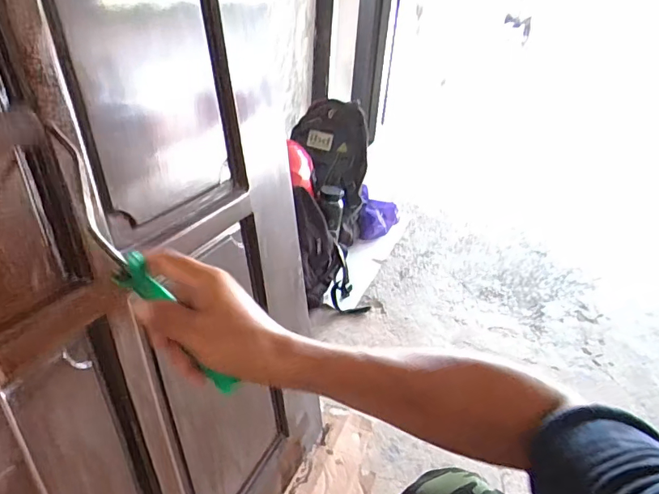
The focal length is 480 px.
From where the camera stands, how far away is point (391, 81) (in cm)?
277.3

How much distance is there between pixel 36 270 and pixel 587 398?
1271mm

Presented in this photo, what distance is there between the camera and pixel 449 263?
1.732 metres

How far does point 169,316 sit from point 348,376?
0.472 feet

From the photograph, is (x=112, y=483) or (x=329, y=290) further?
(x=329, y=290)

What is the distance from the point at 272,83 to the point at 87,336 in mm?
1548

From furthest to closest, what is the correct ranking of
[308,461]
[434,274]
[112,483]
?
[434,274] → [308,461] → [112,483]

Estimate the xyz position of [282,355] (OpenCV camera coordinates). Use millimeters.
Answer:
(-36, 82, 363)

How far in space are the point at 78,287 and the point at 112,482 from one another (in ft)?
0.725

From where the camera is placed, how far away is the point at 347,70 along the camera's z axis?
2.800 metres

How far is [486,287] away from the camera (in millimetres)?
1592

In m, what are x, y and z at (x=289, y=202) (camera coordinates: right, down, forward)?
(-0.066, -0.073, 0.795)

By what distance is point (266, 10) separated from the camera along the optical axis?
1780mm

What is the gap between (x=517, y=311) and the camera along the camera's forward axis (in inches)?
57.53

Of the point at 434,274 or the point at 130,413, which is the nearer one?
the point at 130,413

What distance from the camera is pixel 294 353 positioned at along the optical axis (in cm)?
36.4

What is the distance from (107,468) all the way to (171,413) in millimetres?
97

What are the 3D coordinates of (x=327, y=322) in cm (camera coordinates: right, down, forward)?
(-0.6, 21.8, 138.8)

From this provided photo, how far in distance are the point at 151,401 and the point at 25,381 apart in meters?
0.154

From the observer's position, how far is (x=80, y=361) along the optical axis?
45.3 cm

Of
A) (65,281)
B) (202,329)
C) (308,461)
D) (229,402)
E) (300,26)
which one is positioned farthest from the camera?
(300,26)

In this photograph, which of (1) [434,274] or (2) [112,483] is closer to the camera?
(2) [112,483]

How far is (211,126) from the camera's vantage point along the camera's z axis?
0.612 metres
